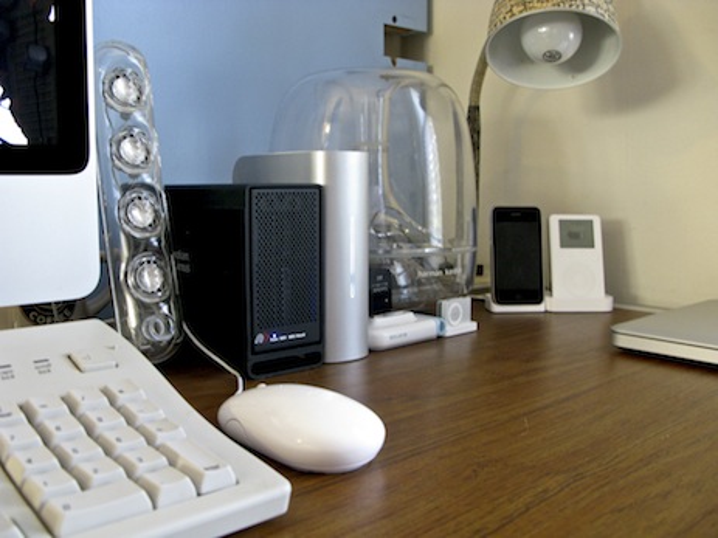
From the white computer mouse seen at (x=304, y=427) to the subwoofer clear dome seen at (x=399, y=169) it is 16.8 in.
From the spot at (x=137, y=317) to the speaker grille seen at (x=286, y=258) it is 4.5 in.
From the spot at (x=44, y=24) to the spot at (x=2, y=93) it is 2.1 in.
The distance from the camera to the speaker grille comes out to 30.9 in.
